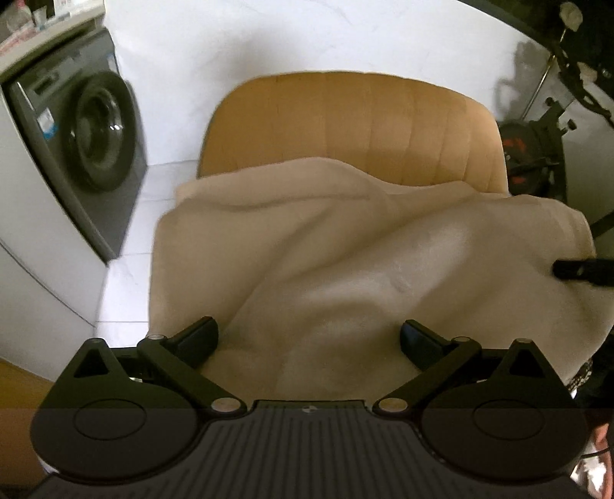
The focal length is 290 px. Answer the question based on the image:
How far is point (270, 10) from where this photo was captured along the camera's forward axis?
808mm

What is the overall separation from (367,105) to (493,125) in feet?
0.638

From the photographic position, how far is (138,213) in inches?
44.11

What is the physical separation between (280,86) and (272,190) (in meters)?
0.106

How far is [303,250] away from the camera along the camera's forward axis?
0.169 m

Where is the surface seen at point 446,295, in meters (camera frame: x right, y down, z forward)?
(0.086, 0.025, 0.163)

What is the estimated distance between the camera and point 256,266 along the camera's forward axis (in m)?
0.164

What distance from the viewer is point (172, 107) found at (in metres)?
1.092

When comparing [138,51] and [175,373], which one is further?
[138,51]

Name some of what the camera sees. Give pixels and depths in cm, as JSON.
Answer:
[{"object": "orange-tan padded chair", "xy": [345, 119], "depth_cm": 25.2}, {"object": "grey front-loading washing machine", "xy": [92, 134], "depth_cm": 76.5}, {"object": "beige fleece garment", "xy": [345, 246], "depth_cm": 17.8}]

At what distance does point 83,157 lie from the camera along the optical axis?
69.0cm

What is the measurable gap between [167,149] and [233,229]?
138.4cm

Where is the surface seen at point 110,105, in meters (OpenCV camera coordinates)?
(-0.789, -0.601, 0.825)

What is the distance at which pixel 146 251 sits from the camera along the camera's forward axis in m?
1.023

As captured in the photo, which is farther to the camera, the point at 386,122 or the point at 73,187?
the point at 73,187

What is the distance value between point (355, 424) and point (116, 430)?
54mm

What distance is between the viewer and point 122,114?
35.65 inches

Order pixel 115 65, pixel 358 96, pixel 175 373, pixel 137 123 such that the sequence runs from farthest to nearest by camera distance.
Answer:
pixel 137 123, pixel 115 65, pixel 358 96, pixel 175 373
